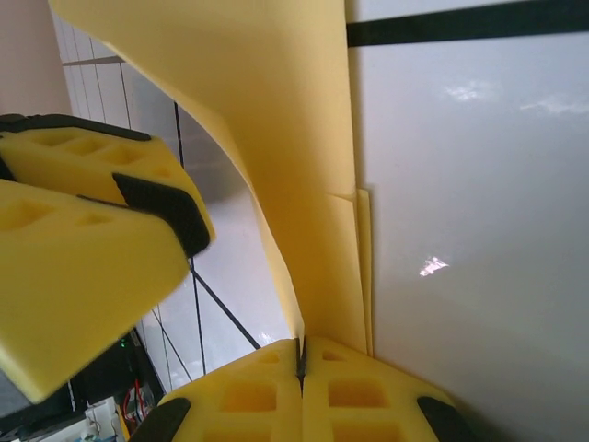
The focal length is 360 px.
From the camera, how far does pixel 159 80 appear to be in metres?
0.098

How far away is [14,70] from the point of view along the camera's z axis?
0.524 m

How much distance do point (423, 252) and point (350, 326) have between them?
0.029m

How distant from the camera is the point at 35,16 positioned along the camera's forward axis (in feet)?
1.684

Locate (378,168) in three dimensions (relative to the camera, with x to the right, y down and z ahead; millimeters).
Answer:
(16, -11, 67)

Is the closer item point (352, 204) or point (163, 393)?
point (352, 204)

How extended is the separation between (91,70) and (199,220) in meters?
0.312

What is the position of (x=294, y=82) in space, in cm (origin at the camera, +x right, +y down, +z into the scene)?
(0.0, -2.9, 7.5)

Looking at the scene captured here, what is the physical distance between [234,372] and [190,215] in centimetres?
3.6

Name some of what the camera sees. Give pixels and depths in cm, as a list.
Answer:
- sheet (268, 121): 8.4 cm

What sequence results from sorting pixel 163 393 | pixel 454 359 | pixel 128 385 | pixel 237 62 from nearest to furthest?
1. pixel 454 359
2. pixel 237 62
3. pixel 163 393
4. pixel 128 385

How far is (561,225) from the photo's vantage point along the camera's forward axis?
0.045 meters

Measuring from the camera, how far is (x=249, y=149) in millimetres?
91

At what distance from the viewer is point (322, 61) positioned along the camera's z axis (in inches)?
2.70

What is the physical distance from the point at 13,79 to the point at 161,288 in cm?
63.4

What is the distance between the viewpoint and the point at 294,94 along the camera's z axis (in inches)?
2.98

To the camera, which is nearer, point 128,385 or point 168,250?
point 168,250

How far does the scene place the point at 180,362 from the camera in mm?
265
